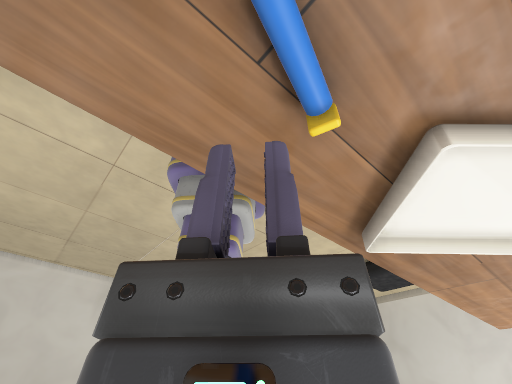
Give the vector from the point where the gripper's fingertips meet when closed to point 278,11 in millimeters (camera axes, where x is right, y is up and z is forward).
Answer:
(16, 82, 13)

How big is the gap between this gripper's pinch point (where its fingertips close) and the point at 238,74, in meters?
0.095

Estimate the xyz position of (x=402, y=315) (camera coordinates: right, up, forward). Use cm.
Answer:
(163.7, -138.0, 285.7)

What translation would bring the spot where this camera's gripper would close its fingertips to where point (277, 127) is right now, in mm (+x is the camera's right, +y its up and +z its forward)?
(23, 40, 101)

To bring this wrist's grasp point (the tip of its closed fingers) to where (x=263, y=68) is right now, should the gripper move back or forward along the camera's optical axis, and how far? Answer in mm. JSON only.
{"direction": "forward", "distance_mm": 59}

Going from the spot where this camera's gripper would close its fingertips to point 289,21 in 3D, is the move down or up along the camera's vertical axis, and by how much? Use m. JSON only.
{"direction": "up", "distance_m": 0.079}

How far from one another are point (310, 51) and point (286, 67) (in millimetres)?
17

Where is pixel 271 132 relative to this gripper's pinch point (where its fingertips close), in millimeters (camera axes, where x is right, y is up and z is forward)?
(18, 36, 105)

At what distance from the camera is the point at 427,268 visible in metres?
0.475

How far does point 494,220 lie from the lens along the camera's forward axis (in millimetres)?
337

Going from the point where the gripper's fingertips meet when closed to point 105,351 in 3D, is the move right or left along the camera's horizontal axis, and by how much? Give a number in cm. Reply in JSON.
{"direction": "left", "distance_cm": 3.1}

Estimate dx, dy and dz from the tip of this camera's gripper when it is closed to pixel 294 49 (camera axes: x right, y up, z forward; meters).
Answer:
(0.027, 0.069, 0.028)

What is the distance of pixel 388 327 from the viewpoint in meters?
2.913

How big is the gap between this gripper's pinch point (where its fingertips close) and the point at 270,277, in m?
0.075

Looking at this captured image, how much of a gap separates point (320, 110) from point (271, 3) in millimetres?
77

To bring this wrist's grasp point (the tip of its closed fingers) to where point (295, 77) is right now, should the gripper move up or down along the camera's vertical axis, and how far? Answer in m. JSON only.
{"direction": "up", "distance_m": 0.059}

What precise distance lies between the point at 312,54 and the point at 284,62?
1.8 cm

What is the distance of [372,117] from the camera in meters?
0.220

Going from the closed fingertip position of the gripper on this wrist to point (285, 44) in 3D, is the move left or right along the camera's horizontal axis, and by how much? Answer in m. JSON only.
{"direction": "right", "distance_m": 0.021}

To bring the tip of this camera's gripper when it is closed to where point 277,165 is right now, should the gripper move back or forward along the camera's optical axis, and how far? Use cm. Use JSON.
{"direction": "back", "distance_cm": 2.0}
